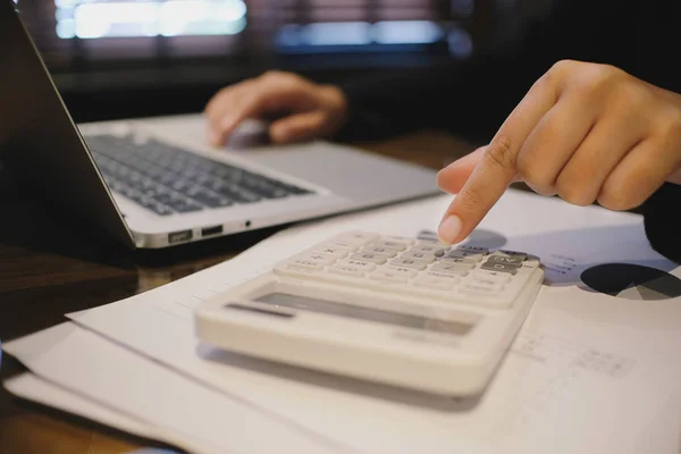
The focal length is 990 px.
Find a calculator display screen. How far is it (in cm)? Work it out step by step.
Pixel: (364, 313)
Edge pixels: (255, 300), (469, 329)
Span in pixels = √((469 − 255)² + (329 − 300)²) = 216 px
Real span ≈ 7.7 cm
Depth = focal length × real span ÷ span in pixels = 990 × 7.7 ÷ 216 = 35.3 cm
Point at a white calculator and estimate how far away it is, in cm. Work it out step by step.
Pixel: (383, 310)
Edge pixels: (195, 317), (529, 307)
Span in pixels = √((529 − 195)² + (317 − 307)²) = 334 px
Real span ≈ 11.8 cm
Depth = focal length × real span ÷ span in pixels = 990 × 11.8 ÷ 334 = 35.0 cm
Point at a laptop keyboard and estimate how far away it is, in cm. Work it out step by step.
Pixel: (178, 176)
Edge pixels: (94, 158), (310, 192)
Span in pixels = √((310 − 94)² + (192 − 158)²) = 219 px
Real span ≈ 11.4 cm
Depth = focal length × real span ÷ span in pixels = 990 × 11.4 ÷ 219 = 51.5 cm
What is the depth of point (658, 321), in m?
0.38
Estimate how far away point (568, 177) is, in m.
0.41
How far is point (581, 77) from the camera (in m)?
0.40
